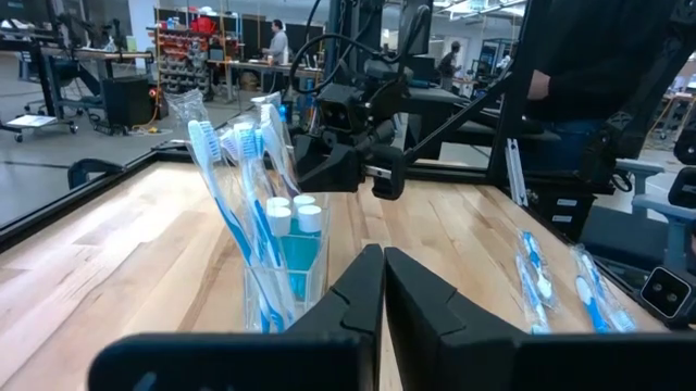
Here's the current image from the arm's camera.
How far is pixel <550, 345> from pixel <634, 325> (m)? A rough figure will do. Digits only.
0.43
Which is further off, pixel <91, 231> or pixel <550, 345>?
pixel <91, 231>
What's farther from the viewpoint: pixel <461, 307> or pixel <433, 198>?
pixel <433, 198>
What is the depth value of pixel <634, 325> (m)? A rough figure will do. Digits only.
0.36
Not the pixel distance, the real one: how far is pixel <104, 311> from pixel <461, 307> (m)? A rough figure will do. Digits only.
0.35
